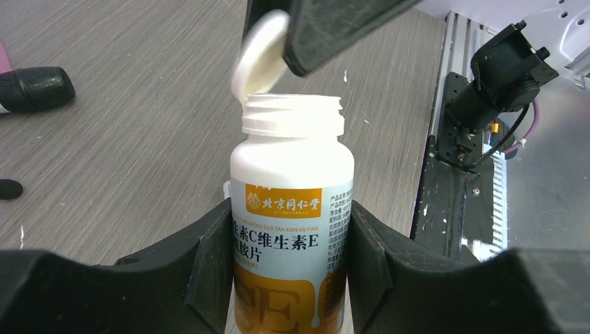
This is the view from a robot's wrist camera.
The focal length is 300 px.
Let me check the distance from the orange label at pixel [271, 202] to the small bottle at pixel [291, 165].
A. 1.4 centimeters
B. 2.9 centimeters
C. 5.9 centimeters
A.
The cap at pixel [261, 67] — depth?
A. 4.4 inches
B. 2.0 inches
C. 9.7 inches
A.
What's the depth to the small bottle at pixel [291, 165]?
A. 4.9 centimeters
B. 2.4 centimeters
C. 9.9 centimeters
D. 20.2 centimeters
C.
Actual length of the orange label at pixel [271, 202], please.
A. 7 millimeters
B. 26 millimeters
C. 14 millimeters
B.
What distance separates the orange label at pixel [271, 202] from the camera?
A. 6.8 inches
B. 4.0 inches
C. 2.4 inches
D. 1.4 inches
B.
